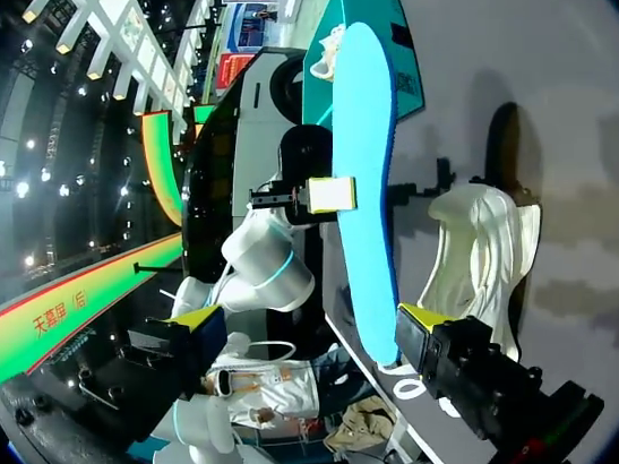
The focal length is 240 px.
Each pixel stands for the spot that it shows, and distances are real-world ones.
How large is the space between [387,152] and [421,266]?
0.315 meters

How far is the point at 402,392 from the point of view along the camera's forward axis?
0.223 meters

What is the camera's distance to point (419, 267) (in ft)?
1.267

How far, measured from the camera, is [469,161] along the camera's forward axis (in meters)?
0.262

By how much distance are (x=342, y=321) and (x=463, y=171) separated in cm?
65.7

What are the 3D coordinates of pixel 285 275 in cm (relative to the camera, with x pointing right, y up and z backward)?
(-4.0, -7.4, -40.3)

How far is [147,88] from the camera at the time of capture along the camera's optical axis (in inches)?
196.69

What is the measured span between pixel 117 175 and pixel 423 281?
7.308 metres

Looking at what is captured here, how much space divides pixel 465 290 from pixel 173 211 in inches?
273.21

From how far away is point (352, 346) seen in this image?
27.25 inches

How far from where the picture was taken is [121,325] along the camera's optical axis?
5.170m

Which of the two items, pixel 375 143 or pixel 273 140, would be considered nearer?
pixel 375 143

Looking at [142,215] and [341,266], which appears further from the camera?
[142,215]

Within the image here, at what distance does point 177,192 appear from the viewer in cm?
582.2

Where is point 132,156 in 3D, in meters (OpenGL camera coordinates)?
(-5.095, 2.111, -5.286)

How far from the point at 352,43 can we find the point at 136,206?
744.6 centimetres

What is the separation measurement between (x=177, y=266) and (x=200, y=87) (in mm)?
5481

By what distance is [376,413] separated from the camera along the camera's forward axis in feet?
4.413

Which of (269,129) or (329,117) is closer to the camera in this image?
(329,117)

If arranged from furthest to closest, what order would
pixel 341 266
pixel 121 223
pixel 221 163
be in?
pixel 121 223 > pixel 221 163 > pixel 341 266

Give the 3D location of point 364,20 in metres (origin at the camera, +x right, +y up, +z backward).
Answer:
(0.098, 0.372, -0.292)

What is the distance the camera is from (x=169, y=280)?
6.084m

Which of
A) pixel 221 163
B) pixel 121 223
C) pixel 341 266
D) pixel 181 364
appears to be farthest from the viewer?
pixel 121 223
